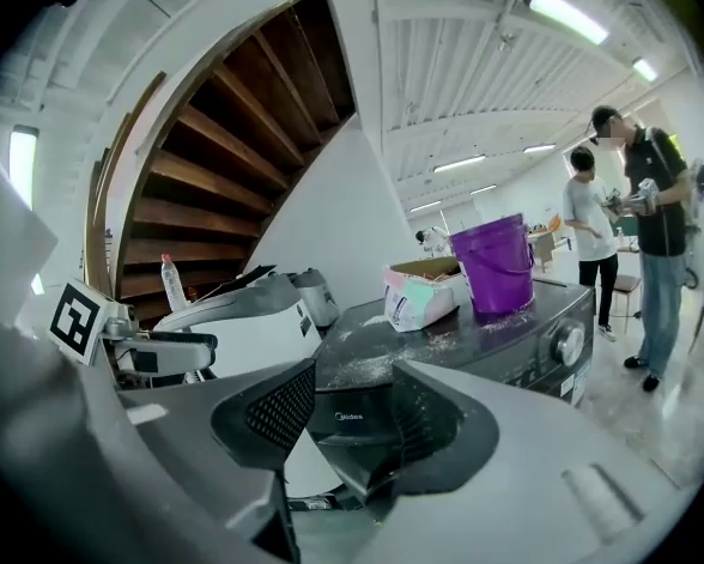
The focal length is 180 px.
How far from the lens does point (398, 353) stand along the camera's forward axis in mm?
301

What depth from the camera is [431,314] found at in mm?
335

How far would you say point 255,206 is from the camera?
1.385 metres

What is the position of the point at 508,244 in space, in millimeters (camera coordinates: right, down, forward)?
(270, -62, 251)

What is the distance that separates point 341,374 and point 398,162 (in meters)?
3.556

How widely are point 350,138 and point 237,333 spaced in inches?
74.66

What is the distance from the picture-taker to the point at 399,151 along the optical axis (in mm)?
2478

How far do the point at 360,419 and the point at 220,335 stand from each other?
1.405 ft

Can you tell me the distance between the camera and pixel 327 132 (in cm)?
144.1

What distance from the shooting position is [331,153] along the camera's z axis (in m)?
1.517

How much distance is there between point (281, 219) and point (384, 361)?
171.5cm

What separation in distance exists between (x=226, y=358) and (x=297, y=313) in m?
0.296

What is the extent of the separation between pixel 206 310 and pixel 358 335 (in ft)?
1.488

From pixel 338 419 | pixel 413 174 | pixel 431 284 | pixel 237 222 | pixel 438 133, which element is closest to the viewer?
pixel 338 419

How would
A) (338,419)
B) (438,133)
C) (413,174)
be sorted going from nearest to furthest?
1. (338,419)
2. (438,133)
3. (413,174)

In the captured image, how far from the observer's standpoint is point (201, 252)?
1195 millimetres

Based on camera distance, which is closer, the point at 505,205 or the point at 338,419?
the point at 338,419

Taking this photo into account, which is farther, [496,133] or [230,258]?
[496,133]

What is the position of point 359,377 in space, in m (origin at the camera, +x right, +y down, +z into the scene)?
(0.012, 0.151, 0.269)

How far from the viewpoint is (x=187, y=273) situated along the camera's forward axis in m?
1.197

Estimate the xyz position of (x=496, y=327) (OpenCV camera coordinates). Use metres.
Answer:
(0.238, 0.078, 0.249)

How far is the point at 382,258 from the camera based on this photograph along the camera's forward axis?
5.376 feet

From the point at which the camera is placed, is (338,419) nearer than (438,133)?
Yes
